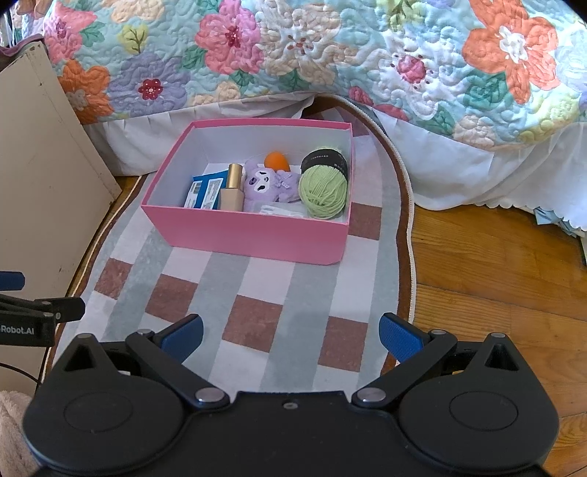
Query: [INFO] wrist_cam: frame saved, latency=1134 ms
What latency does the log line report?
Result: The log line reports a latency of 1134 ms.
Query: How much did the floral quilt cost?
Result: Can't tell from the photo
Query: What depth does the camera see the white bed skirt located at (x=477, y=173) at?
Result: It's 33.3 cm away.
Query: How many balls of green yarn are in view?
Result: Just one
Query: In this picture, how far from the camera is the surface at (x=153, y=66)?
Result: It's 36.0 cm away.
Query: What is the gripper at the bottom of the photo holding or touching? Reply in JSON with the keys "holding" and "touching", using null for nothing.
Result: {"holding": null, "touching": null}
